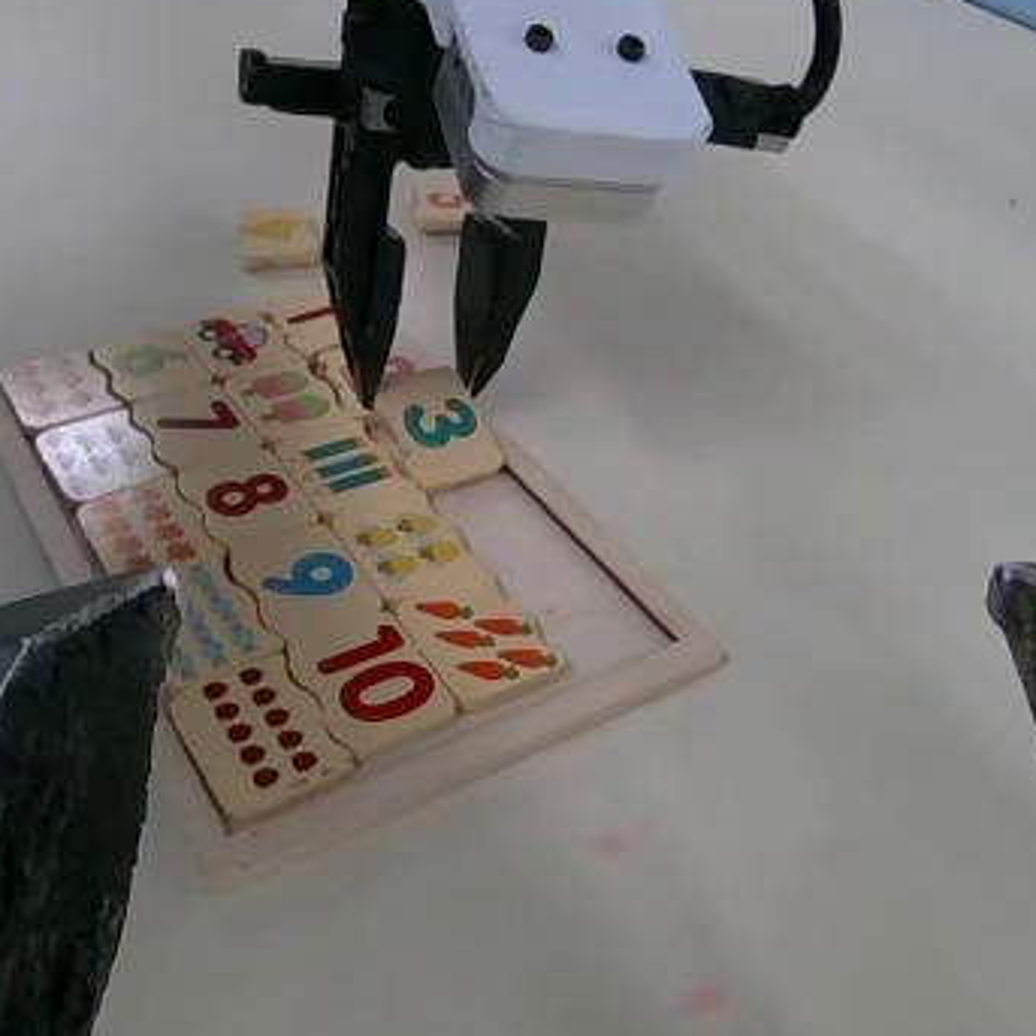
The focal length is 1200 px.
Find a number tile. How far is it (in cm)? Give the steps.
Pixel: (249, 726)
Edge pixels: (199, 767), (316, 703)
Size in pixels = sqrt((316 - 199)^2 + (767 - 703)^2) = 133 px
True size: about 2.8 cm
Distance = focal length * true size / size in pixels = 1200 * 2.8 / 133 = 25.3 cm
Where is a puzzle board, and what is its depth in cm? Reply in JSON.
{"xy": [496, 551], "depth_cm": 30.4}
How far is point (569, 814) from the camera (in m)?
0.243
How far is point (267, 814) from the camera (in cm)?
23.6
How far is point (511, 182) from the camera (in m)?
0.225
